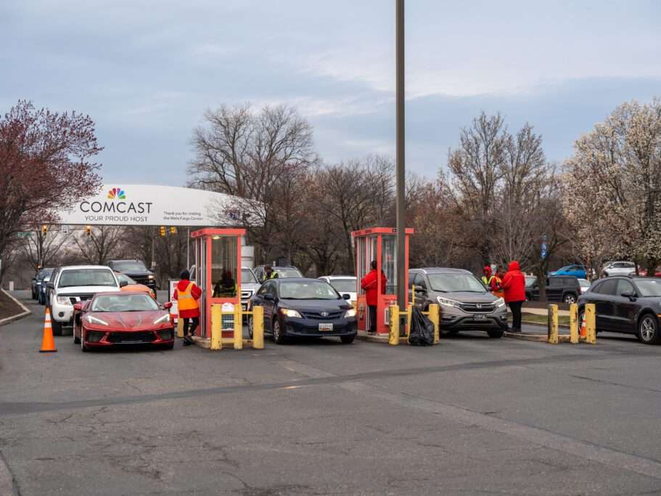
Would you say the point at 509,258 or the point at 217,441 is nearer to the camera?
the point at 217,441

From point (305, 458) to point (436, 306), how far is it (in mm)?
12429

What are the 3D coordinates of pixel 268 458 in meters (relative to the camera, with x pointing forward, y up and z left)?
(7.57, -1.82, 0.54)

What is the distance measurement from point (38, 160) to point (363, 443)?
25783 millimetres

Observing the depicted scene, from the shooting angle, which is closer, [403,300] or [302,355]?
[302,355]

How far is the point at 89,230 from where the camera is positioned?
2097 inches

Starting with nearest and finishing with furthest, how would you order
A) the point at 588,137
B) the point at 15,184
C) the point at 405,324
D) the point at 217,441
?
the point at 217,441
the point at 405,324
the point at 15,184
the point at 588,137

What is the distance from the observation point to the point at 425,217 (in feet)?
166

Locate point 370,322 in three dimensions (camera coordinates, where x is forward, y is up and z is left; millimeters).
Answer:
(21296, -1804, -973)

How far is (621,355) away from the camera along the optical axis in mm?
16498

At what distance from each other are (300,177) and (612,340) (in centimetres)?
3143

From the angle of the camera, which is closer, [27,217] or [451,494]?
[451,494]

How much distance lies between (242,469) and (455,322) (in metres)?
14.2

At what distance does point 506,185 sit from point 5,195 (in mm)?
27758

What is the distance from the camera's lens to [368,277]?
20.7 meters

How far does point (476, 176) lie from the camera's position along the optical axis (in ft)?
163

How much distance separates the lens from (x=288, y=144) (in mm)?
65439

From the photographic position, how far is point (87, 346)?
57.4 ft

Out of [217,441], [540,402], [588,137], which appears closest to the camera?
[217,441]

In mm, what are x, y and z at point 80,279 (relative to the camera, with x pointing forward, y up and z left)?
(24081, -880, 6898)

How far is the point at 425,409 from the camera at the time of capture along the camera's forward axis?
33.3 ft

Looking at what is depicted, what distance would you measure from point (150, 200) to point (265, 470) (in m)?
40.9

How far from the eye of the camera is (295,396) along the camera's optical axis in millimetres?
11320
